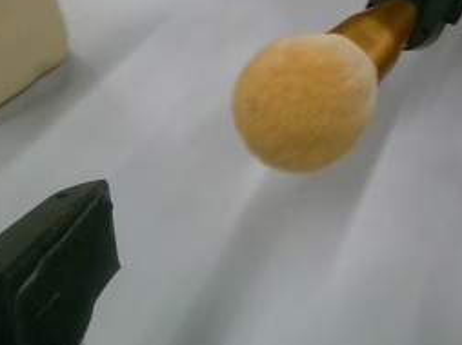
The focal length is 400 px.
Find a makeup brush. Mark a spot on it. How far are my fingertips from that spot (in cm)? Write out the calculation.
Where the fingertips would meet: at (290, 195), depth ≈ 11.4 cm
Makeup brush: at (306, 86), depth ≈ 12.3 cm
Forward = object depth - fingertip depth = 12.3 - 11.4 = 0.9 cm
Right of the fingertips ≈ 0.6 cm
Down from the fingertips ≈ -3.3 cm
Distance = √(forward² + right² + down²) = √(0.9² + 0.6² + (-3.3)²) = 3.5 cm
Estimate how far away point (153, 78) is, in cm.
22.6
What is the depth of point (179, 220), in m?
0.182
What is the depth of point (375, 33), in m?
0.153
